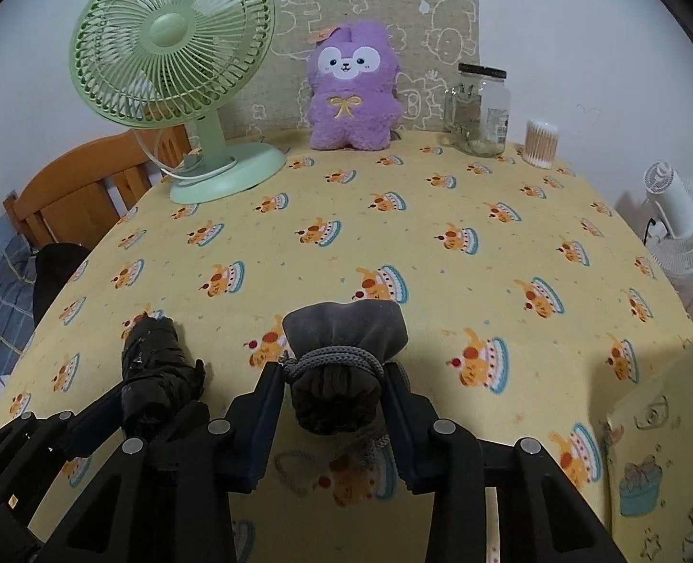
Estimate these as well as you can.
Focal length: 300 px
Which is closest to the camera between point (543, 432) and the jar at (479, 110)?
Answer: point (543, 432)
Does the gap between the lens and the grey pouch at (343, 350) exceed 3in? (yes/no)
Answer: yes
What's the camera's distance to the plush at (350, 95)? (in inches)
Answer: 13.8in
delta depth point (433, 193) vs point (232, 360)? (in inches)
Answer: 5.1in
